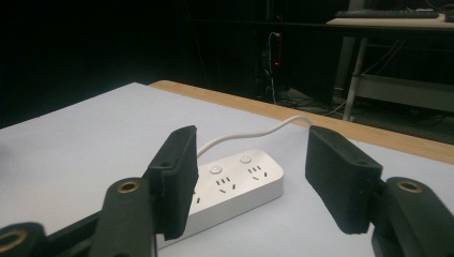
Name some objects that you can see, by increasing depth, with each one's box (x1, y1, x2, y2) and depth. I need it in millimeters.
white power strip: [157, 149, 284, 248], 262 mm
black keyboard: [335, 10, 439, 18], 1246 mm

